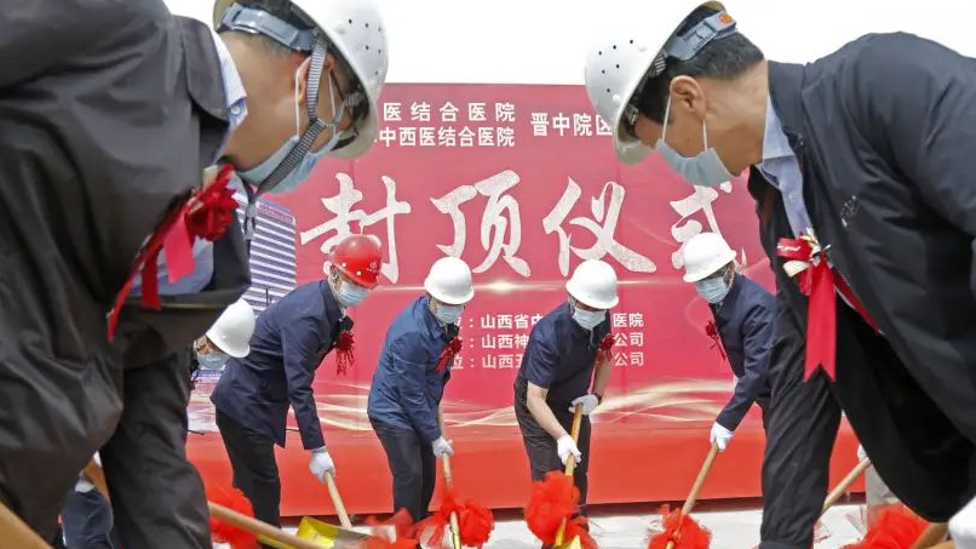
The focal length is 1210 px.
Which has the larger distance to the camera, the black trousers at pixel (254, 478) or the blue face mask at pixel (283, 153)? The black trousers
What's the camera's distance to the red ribbon on suit lapel at pixel (179, 241)? I need it in meters. 1.54 m
Please compare pixel (75, 427) and pixel (937, 465) and say which is nearer to the camera. Pixel (75, 427)
Length of the straight line joining the red ribbon on suit lapel at pixel (179, 241) and the black trousers at pixel (254, 478)? I need it in meters. 3.17 m
Need to know the nearer one: pixel (545, 370) or the white hard hat at pixel (642, 64). The white hard hat at pixel (642, 64)
Find the distance between pixel (277, 337) and the camera. I need it in meters. 4.72 m
